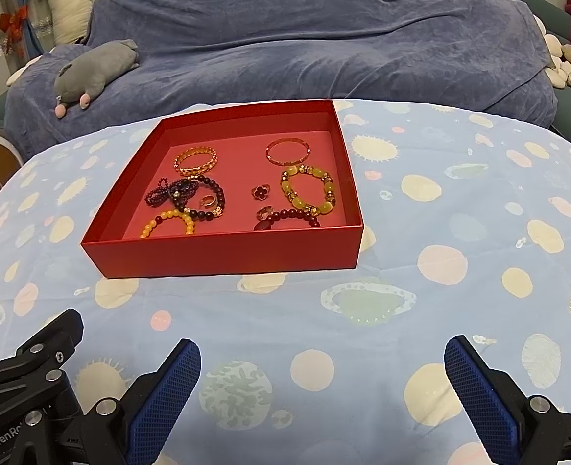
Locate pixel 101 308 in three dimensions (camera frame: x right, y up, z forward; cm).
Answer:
(-17.4, -6.5, 23.9)

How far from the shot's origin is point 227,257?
0.234 metres

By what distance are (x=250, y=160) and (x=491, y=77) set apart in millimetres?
968

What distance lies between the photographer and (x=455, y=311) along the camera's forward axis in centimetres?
20.4

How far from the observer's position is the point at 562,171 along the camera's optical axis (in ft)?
1.082

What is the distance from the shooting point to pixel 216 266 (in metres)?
0.242

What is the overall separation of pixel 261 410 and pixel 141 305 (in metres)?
0.138

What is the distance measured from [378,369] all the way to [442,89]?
0.937 meters

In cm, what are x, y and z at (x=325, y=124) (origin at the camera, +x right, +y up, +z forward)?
(5.1, 14.8, 39.6)

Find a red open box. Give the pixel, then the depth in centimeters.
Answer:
(228,253), 23.0 centimeters

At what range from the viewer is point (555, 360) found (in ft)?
0.509

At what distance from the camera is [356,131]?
0.404 metres

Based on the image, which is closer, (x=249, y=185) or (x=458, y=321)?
(x=458, y=321)

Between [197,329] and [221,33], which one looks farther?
[221,33]

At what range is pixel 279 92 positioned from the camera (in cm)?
85.2

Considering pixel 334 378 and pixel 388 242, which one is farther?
pixel 388 242

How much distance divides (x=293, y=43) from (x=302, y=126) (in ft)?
2.654

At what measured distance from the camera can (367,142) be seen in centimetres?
38.1
